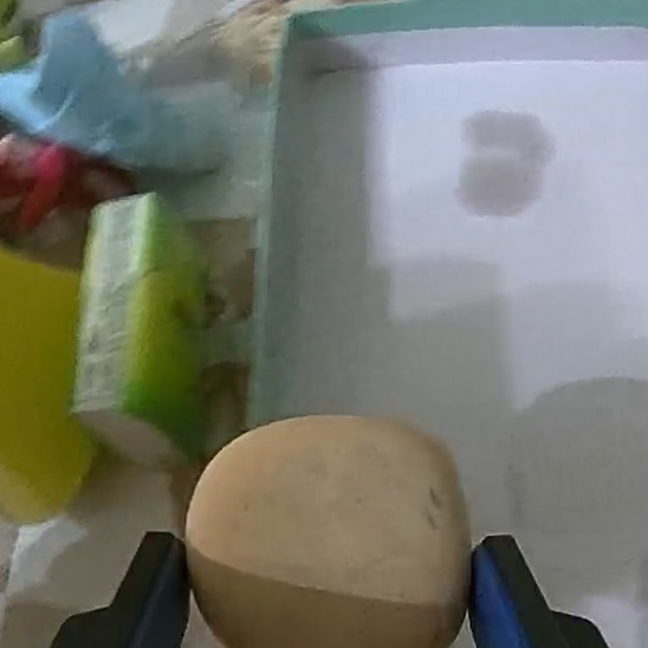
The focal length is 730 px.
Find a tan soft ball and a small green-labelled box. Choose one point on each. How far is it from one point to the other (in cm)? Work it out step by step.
Tan soft ball: pixel (330, 548), depth ≈ 11.0 cm
Small green-labelled box: pixel (140, 302), depth ≈ 17.8 cm
Offset across the image ≈ 6.4 cm
Depth offset = 17.8 − 11.0 = 6.8 cm
Straight-line distance = √(offset across the image² + depth offset²) = √(6.4² + 6.8²) = 9.3 cm
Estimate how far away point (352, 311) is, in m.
0.214
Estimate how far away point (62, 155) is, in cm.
21.2
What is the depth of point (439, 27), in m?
0.235
